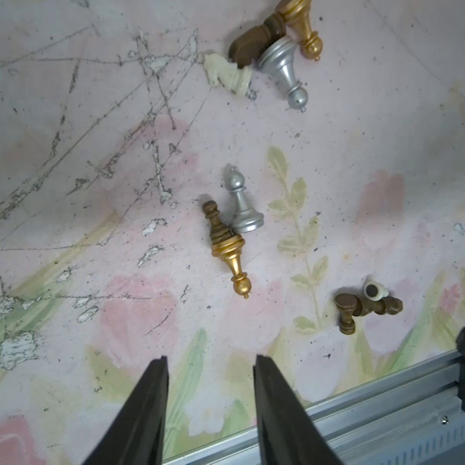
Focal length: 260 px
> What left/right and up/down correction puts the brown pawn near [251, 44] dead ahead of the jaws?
25 mm right / 110 mm up.
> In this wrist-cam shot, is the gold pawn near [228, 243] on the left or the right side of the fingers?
Right.
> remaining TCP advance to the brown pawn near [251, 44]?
129 mm.
